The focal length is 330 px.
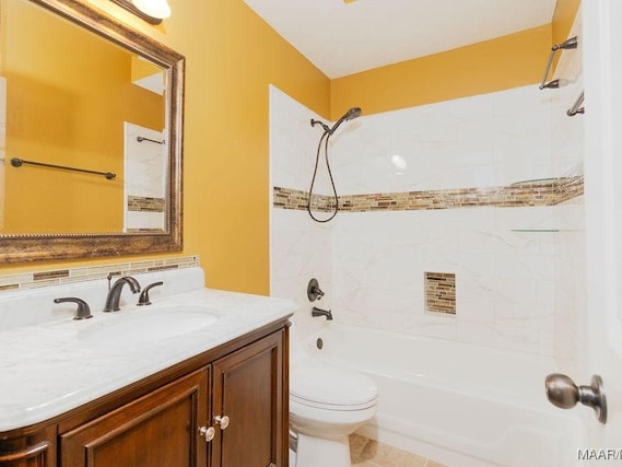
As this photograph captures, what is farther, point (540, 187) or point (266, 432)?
point (540, 187)

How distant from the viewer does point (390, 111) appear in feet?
8.35

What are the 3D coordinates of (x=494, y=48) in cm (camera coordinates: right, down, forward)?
(121, -122, 225)

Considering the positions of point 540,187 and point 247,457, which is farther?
point 540,187

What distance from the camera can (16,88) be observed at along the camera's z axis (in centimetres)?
94

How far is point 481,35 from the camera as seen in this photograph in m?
2.22

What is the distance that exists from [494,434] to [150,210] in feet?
6.41

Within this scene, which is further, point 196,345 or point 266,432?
point 266,432

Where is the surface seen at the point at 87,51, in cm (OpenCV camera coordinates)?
(-78, -63, 113)

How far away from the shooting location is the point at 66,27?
106cm

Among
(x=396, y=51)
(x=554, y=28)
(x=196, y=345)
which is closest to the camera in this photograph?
(x=196, y=345)

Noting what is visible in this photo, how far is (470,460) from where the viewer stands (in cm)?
174

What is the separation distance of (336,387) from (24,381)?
1237mm

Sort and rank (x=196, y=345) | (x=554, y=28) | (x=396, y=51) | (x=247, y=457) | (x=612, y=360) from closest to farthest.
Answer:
(x=612, y=360), (x=196, y=345), (x=247, y=457), (x=554, y=28), (x=396, y=51)

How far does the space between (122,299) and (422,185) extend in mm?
2037

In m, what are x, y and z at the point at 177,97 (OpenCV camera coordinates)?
(-0.57, -0.58, 1.39)

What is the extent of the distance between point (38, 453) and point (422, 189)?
2385 mm

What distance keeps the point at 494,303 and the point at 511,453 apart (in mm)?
865

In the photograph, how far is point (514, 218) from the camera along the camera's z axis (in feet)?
7.14

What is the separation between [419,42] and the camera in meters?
2.27

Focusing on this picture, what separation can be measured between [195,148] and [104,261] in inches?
24.9

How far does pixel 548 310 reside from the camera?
6.88 ft

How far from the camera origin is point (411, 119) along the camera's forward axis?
8.12 ft
